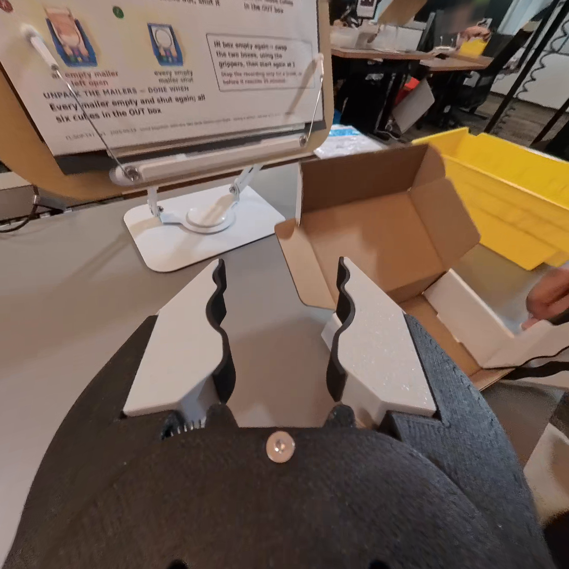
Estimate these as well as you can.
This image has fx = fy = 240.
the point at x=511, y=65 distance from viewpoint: 3126 millimeters
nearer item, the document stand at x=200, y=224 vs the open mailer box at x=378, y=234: the open mailer box
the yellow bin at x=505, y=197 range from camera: 362 millimeters
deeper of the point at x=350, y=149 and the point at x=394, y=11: the point at x=394, y=11
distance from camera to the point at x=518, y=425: 233 millimeters
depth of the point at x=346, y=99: 2722 millimeters
